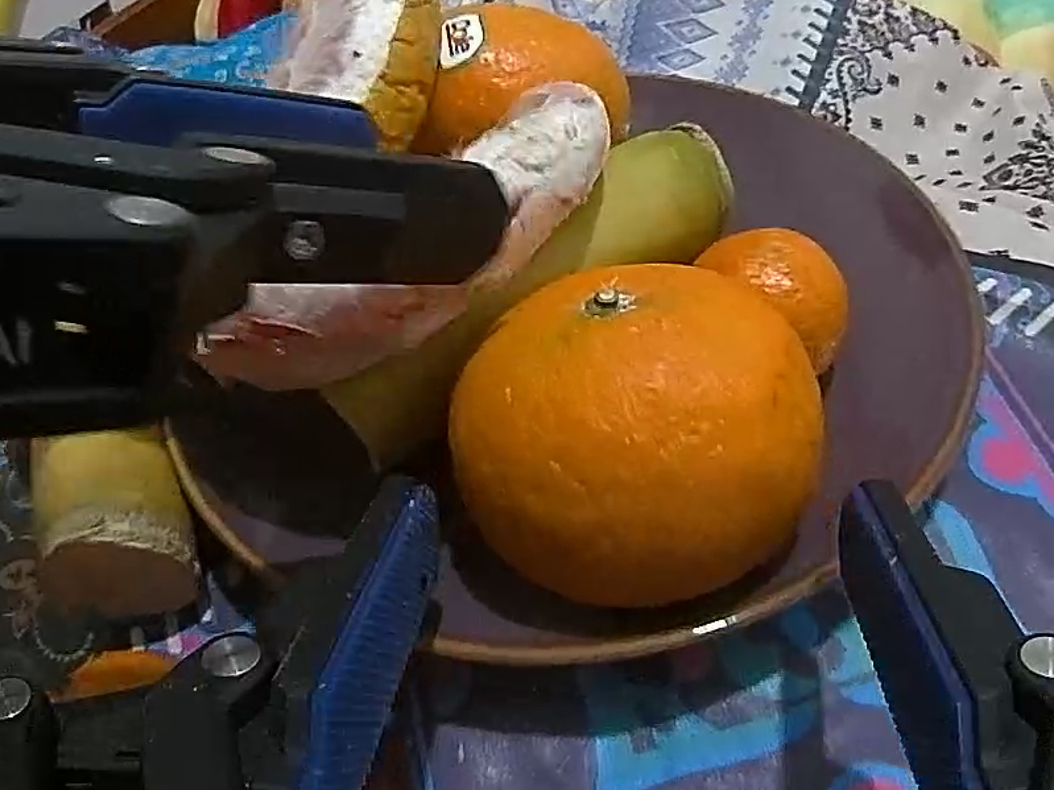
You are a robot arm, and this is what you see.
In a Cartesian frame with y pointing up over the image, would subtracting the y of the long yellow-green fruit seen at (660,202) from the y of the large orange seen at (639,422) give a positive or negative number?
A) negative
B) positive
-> A
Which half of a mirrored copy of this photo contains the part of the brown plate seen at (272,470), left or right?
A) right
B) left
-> A
